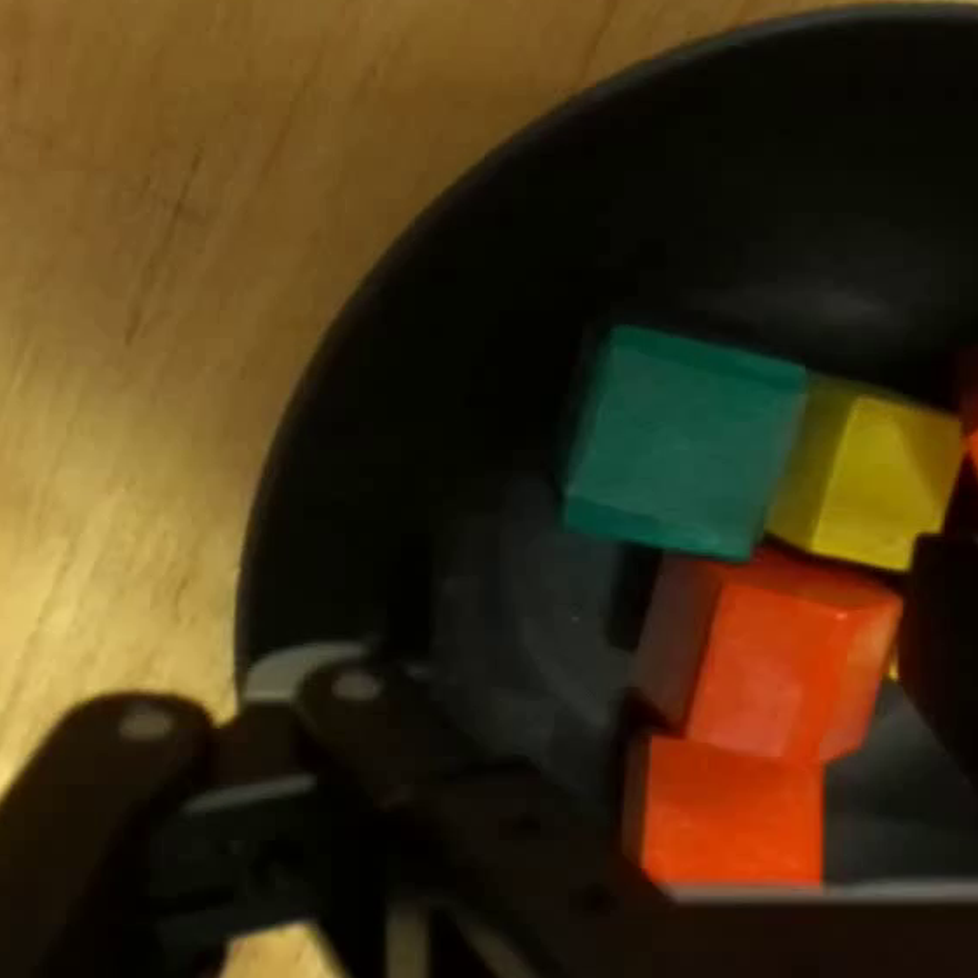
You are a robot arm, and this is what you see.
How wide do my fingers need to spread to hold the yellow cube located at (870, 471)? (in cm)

2.6 cm

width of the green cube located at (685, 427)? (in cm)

3.3 cm, roughly.

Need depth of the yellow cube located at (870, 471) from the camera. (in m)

It's roughly 0.199 m from the lens.

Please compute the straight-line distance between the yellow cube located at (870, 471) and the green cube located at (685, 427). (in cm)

Straight line: 3.0 cm.

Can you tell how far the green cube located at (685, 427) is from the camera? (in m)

Maybe 0.196 m.

